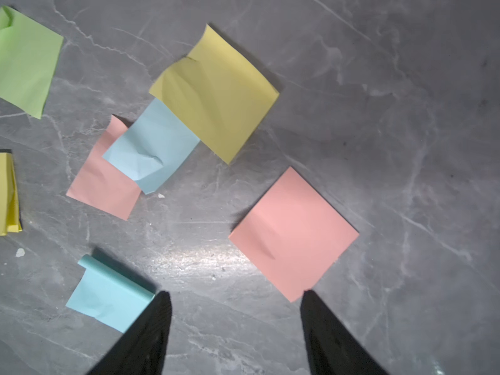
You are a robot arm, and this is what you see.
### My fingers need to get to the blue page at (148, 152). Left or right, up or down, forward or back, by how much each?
2.8 in to the left, 1.1 in up, 4.3 in forward

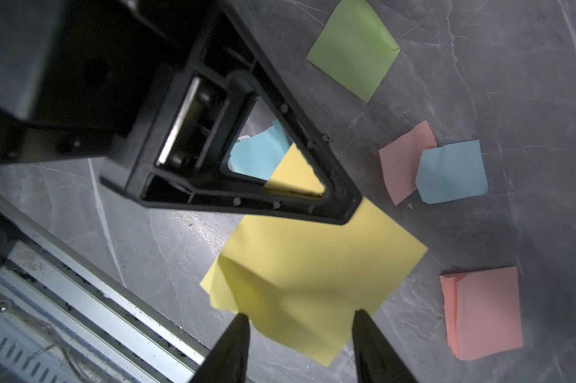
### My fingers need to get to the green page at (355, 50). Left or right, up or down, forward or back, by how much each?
2.2 in to the right, 4.2 in up, 7.7 in forward

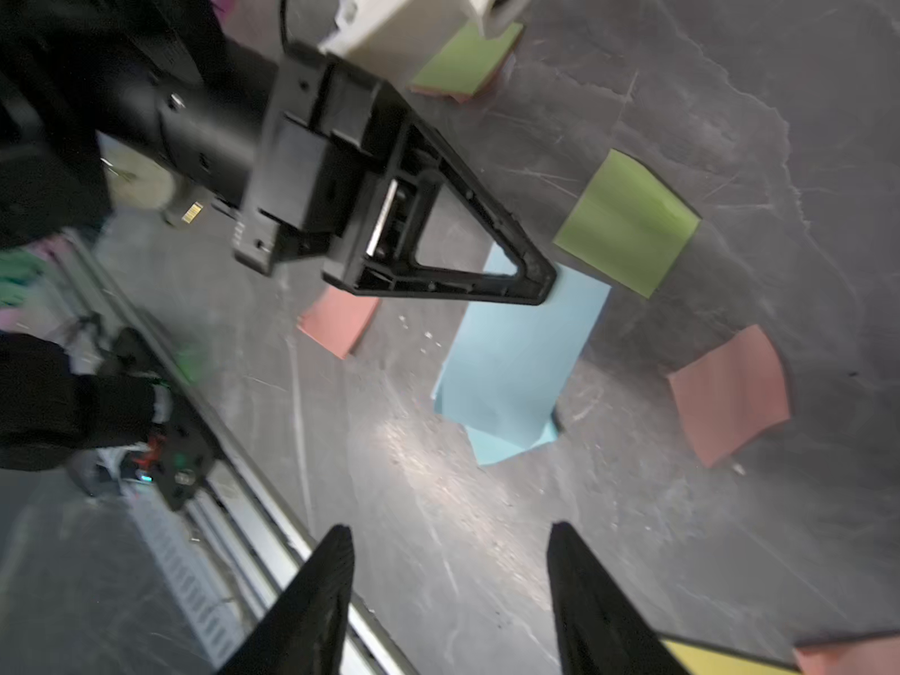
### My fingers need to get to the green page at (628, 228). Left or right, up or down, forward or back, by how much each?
4.9 in to the right, 1.2 in up, 7.8 in forward

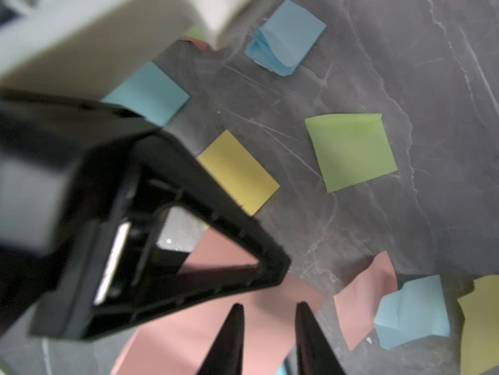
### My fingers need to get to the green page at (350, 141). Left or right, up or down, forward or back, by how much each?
3.3 in to the right, 1.2 in up, 6.0 in forward

